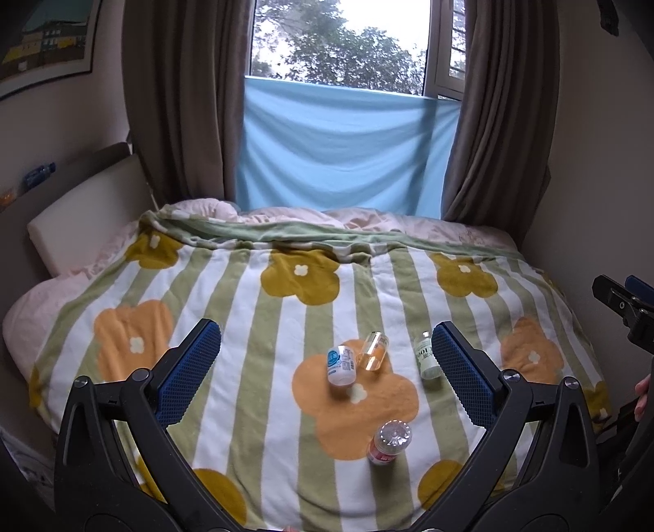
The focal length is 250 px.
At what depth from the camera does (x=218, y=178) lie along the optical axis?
100.6 cm

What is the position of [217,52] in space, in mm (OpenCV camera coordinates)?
(-432, -804, 685)

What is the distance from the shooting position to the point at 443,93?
93.6cm

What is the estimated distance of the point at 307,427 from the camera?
41.9 cm

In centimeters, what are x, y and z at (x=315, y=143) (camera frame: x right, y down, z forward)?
(-5.2, -51.6, 108.4)

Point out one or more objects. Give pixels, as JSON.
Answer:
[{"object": "small clear amber-tinted cup", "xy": [372, 351]}]

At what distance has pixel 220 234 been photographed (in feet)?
2.733

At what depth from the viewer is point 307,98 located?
0.962 metres

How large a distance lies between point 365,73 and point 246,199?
860 mm

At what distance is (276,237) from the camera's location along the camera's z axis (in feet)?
2.818

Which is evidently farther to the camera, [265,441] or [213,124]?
[213,124]

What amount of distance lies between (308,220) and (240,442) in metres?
0.789

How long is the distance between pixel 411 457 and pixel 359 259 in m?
0.617

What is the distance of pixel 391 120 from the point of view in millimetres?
1039

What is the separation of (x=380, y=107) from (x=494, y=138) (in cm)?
54.3

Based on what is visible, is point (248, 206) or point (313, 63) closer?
point (313, 63)

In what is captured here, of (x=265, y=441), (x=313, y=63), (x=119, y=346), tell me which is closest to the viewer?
(x=265, y=441)

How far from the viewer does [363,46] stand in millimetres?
865
